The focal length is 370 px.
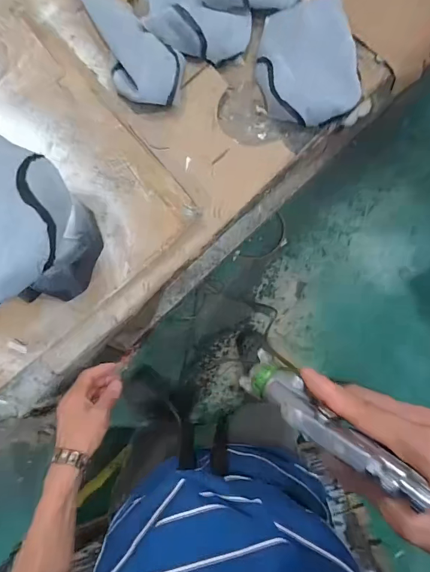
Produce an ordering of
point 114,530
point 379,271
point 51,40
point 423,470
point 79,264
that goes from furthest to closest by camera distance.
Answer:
point 379,271 → point 51,40 → point 79,264 → point 114,530 → point 423,470

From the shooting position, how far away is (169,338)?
1.41 metres

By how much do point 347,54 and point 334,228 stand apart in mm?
776

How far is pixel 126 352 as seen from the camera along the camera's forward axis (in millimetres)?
1279

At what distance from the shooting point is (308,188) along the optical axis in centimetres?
133.6

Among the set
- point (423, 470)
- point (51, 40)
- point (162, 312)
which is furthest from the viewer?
point (162, 312)

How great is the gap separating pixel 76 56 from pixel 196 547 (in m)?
0.80

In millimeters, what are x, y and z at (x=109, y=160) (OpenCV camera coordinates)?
(-188, -223, 657)

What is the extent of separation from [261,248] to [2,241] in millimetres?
1031

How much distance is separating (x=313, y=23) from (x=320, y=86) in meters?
0.15

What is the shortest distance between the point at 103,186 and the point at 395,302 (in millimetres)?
1210

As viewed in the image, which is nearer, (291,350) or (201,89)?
(201,89)

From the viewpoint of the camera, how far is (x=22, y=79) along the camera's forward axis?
2.203ft

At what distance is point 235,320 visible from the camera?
139.7 cm

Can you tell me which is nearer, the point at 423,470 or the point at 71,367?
the point at 423,470

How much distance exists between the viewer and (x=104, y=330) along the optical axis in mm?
700

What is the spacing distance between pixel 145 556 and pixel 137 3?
2.972 feet

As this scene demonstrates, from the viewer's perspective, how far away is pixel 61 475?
1.445ft

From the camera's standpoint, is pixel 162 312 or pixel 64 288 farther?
pixel 162 312

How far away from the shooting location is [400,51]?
0.91 meters

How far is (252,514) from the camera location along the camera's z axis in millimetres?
407

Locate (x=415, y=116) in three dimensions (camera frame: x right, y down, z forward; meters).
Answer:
(0.807, -0.679, 1.473)

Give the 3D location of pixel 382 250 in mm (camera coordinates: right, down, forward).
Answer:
(652, -137, 1431)
